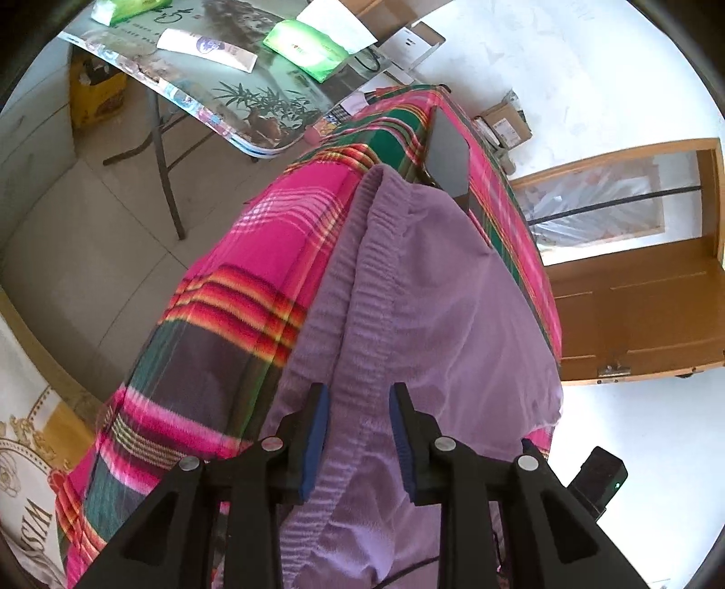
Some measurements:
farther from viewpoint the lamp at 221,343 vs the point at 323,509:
Not visible
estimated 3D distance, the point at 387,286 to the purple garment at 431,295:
1.7 in
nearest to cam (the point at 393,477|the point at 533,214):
The point at 393,477
